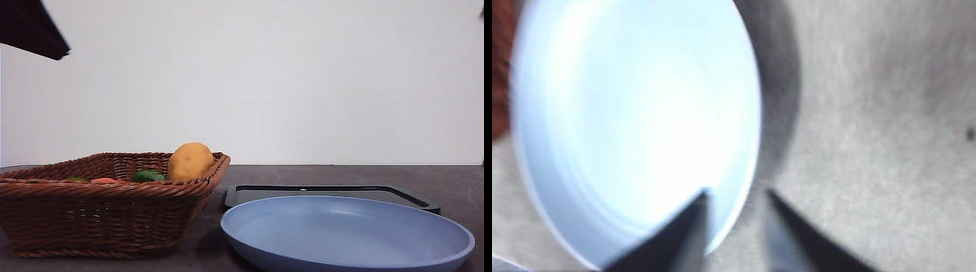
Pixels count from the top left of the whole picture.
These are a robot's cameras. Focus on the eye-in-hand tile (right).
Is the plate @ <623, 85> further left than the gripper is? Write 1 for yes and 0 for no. 1
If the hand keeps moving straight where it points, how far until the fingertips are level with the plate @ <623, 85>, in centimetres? 14.4
